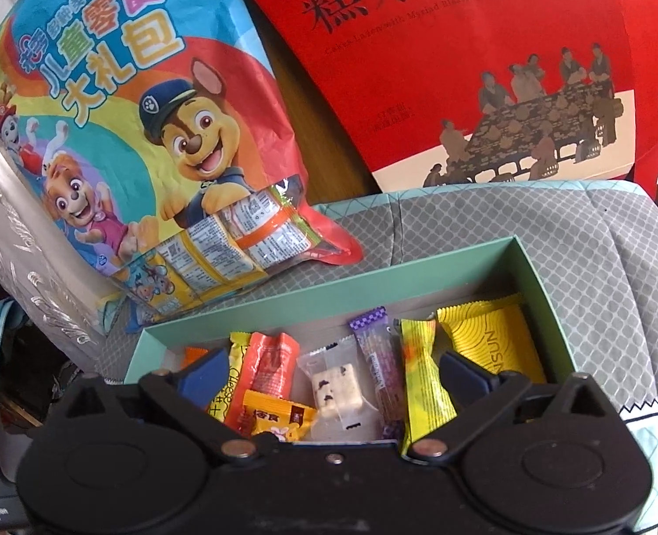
Question: i need the depth for point x=485, y=268
[A] 23 centimeters
[B] 39 centimeters
Answer: A

Question: For the log: distance between point x=334, y=386 and point x=62, y=279?
[A] 78 centimeters
[B] 27 centimeters
[C] 39 centimeters
[D] 55 centimeters
Answer: D

Question: For the log: distance between point x=383, y=209 and point x=485, y=268?
[A] 16 centimeters
[B] 8 centimeters
[C] 4 centimeters
Answer: A

Question: Would you say point x=383, y=209 is behind point x=62, y=279, depth-wise, from the camera's view?
[A] Yes
[B] No
Answer: B

